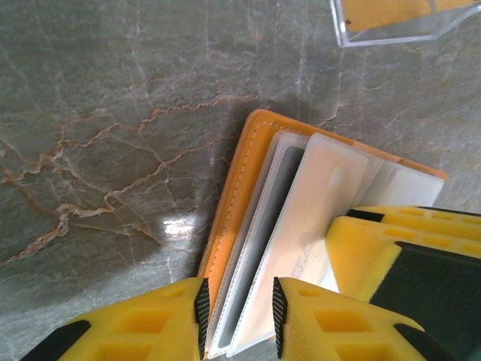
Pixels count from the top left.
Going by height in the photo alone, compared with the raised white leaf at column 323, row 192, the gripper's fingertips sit lower.
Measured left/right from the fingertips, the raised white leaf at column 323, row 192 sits 34 mm right.
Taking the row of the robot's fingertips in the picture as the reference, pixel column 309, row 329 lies below it.
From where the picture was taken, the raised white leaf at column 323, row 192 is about 121 mm away.
